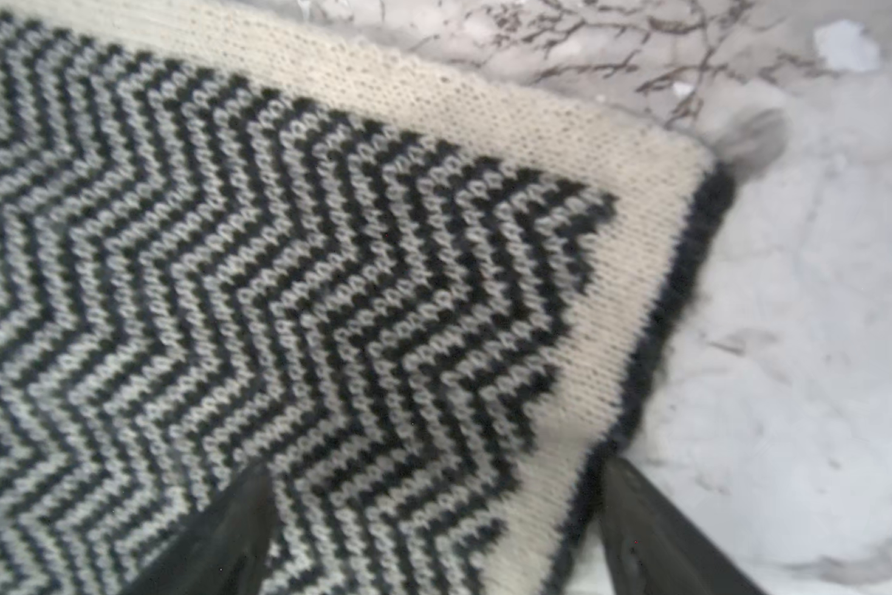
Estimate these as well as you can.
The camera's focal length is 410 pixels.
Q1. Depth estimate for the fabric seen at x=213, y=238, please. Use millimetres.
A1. Roughly 107 mm

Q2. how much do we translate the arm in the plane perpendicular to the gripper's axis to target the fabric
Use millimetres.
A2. Left: 56 mm, up: 44 mm

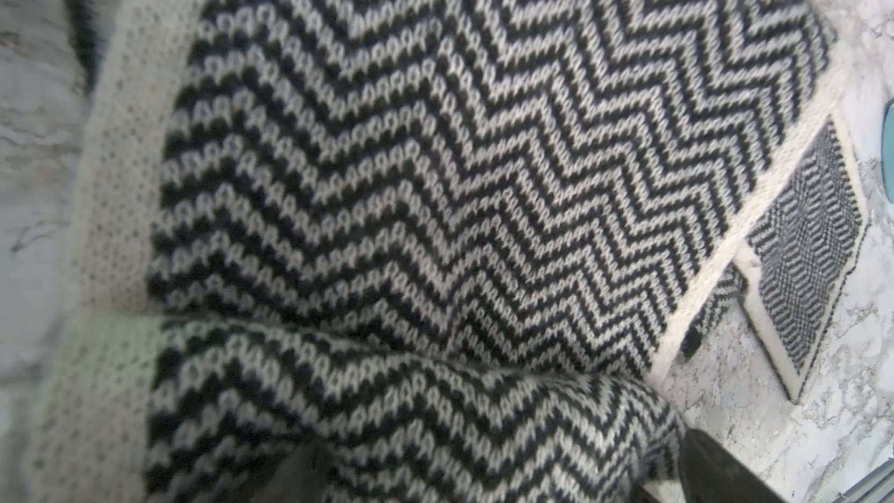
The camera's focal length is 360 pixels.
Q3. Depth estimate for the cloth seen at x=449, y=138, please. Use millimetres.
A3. Roughly 112 mm

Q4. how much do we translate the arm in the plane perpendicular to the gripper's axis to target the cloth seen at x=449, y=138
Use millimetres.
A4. Left: 14 mm, up: 63 mm

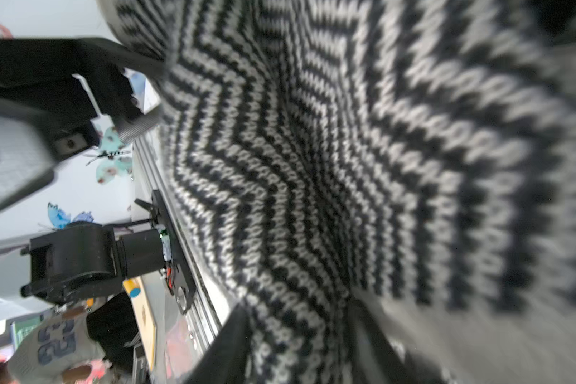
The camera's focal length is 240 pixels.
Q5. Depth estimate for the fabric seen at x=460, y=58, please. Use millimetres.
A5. Roughly 52 mm

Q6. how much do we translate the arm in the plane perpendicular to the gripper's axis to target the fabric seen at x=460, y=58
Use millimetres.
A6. Right: 36 mm, up: 87 mm

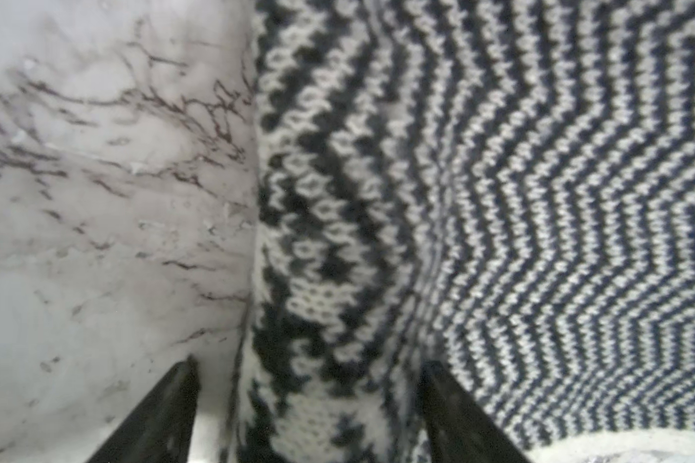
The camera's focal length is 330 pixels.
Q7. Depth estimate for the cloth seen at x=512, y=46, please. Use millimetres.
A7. Roughly 80 mm

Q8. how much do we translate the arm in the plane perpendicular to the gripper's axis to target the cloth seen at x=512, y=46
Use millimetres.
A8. Right: 50 mm, up: 80 mm

